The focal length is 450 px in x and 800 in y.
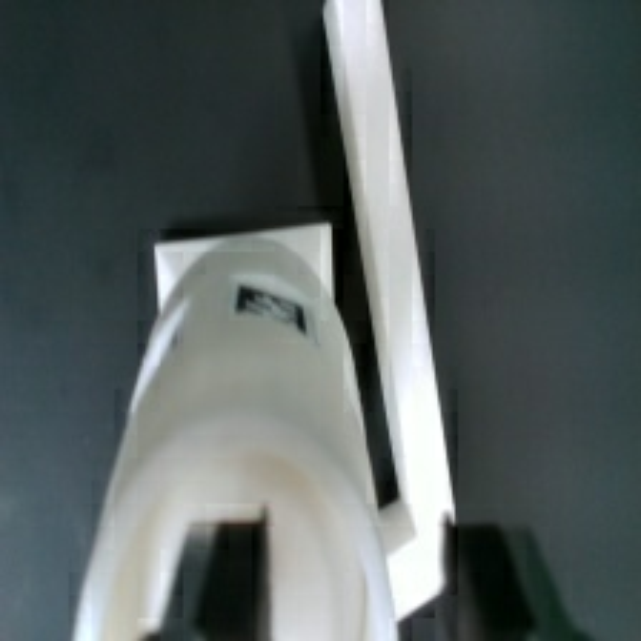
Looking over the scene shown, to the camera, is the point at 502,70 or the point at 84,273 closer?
the point at 84,273

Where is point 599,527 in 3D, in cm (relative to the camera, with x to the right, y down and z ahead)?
(16.6, 7.2, 27.4)

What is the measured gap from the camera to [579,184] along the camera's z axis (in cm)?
25.6

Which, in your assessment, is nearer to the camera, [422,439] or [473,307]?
[422,439]

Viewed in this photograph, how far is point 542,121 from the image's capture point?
0.822 ft

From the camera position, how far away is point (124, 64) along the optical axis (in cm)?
21.8

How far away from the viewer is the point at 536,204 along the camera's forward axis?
9.98 inches

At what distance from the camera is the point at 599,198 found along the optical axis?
0.259m

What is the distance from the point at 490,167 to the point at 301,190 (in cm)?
10.4

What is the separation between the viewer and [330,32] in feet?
0.728

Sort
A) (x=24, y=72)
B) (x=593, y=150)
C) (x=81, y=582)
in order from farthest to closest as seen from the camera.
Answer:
(x=593, y=150) > (x=81, y=582) > (x=24, y=72)

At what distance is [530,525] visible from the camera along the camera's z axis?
0.876 feet

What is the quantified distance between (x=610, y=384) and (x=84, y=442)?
0.961 ft

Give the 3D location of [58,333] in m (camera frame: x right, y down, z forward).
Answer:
(-0.130, 0.005, 0.222)

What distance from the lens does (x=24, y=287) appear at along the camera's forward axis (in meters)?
0.219

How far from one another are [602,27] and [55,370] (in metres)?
0.307

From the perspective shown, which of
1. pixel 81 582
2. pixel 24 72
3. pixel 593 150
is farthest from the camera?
pixel 593 150

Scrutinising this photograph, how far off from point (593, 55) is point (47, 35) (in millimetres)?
283

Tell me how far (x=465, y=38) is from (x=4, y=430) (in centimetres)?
25.9

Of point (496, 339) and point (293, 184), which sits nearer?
point (293, 184)

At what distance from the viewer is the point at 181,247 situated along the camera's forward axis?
220mm

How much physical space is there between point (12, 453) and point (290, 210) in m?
0.153

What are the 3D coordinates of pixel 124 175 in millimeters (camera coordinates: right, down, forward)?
(-98, -38, 222)
